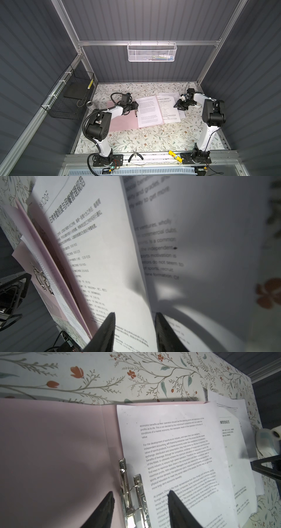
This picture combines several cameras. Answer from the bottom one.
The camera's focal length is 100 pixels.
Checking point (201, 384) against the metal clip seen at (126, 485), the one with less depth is the metal clip seen at (126, 485).
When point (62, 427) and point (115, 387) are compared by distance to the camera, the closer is point (62, 427).
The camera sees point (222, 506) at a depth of 0.213 meters.
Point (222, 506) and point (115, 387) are 0.307 meters apart.
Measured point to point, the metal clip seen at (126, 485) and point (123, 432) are 0.066 meters apart.
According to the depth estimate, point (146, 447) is 0.152 meters from the camera.
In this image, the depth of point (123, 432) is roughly 0.138 meters.
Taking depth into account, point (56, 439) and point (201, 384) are 0.328 meters apart.
